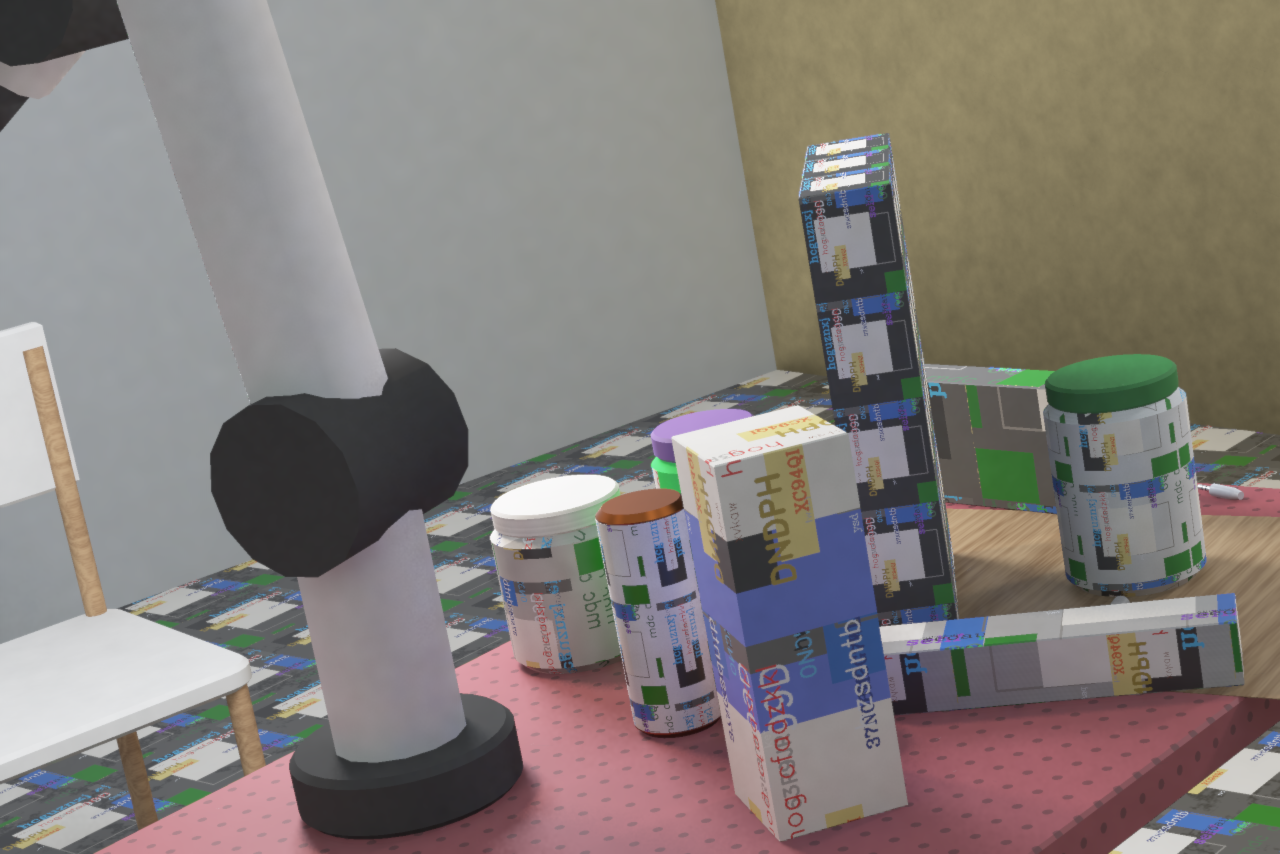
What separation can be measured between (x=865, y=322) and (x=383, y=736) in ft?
1.164

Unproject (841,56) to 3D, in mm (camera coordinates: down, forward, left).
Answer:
(-791, 5340, -430)

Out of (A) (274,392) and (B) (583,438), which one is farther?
(B) (583,438)

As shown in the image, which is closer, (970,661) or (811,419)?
(811,419)

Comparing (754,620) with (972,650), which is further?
(972,650)

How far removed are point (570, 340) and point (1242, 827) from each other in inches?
103.51

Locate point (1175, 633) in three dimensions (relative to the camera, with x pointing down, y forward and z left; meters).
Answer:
(0.111, 1.339, -0.287)

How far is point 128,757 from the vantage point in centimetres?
330.6

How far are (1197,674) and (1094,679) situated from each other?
0.055 metres

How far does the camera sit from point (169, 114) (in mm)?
1291

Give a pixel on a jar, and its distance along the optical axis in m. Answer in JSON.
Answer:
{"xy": [1124, 475], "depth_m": 1.475}

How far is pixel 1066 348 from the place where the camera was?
505.1cm

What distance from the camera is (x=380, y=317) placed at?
5.197 metres

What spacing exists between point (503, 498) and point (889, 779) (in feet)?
1.292

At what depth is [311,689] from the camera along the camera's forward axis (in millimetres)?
4239

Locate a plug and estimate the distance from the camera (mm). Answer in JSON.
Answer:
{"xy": [1222, 491], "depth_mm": 1644}

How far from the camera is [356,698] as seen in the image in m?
1.352

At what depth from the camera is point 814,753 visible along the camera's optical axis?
4.093 ft

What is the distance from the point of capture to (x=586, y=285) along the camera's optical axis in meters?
5.498
